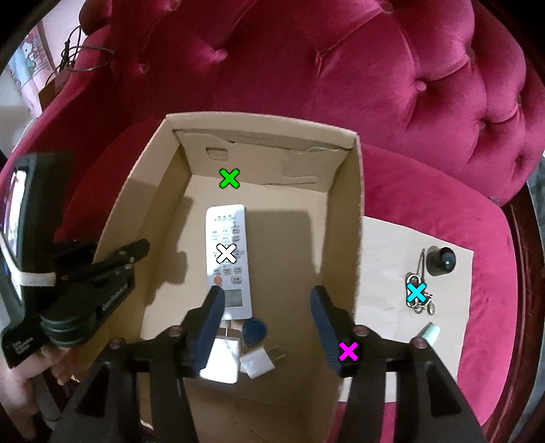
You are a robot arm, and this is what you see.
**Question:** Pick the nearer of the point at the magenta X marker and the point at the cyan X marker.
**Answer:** point at the magenta X marker

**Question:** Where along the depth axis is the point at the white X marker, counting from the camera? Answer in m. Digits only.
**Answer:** 0.229

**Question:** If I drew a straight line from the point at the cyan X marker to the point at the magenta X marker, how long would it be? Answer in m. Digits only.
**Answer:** 0.227

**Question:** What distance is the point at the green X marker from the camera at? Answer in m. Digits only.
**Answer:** 0.290

